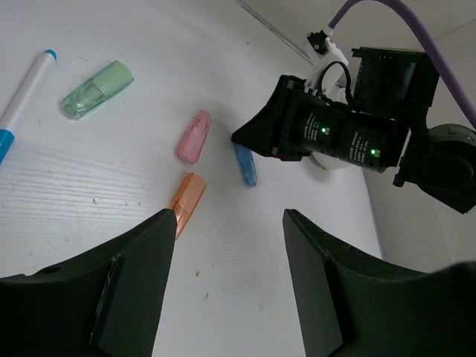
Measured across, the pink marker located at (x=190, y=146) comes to 2.5 cm.
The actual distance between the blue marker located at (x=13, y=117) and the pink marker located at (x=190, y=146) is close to 16.9 cm.
